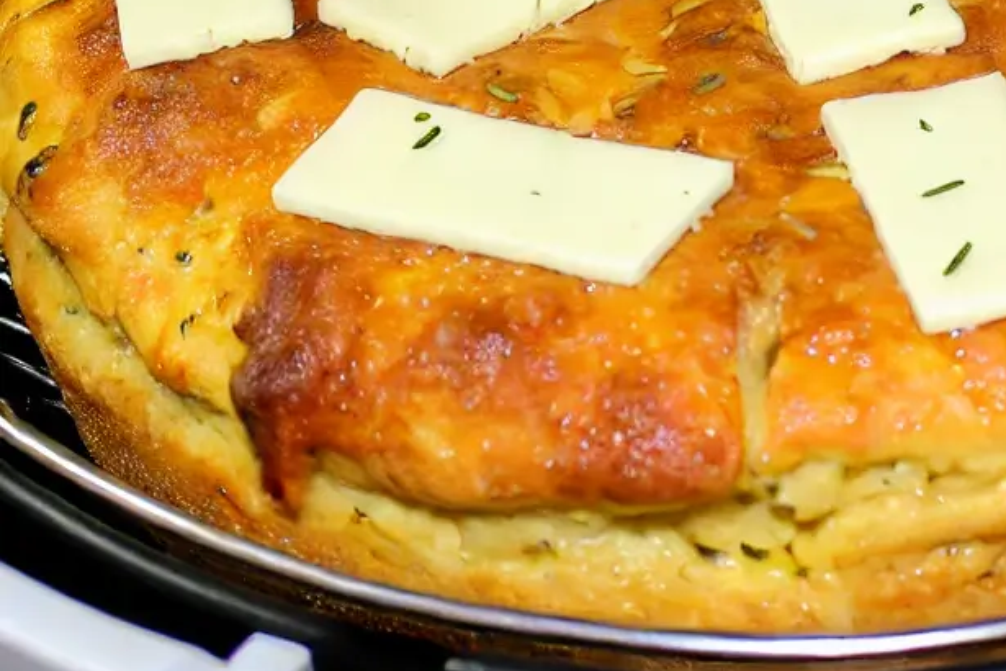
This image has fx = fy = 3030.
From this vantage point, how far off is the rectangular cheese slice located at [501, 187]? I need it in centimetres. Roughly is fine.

~43 centimetres

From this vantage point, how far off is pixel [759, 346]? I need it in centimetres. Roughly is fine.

~42 centimetres

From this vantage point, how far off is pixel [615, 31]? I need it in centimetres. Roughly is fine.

~48 centimetres

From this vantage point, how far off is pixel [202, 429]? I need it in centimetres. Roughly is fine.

~44 centimetres

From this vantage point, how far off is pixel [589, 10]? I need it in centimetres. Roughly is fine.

~48 centimetres

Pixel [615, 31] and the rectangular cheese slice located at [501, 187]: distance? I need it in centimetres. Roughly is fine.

~5 centimetres

